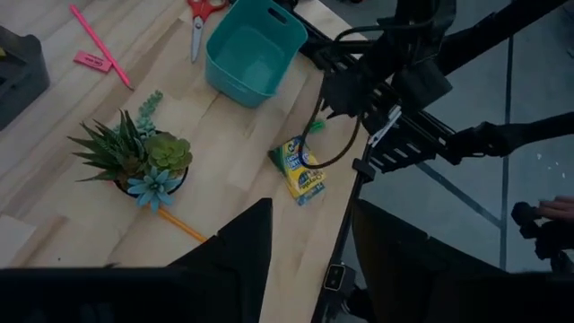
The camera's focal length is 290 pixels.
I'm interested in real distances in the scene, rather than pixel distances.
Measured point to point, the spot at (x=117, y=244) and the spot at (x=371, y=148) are 53.8 cm apart.
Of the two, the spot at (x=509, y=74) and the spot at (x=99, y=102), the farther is the spot at (x=509, y=74).
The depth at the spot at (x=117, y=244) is 41.0 cm.
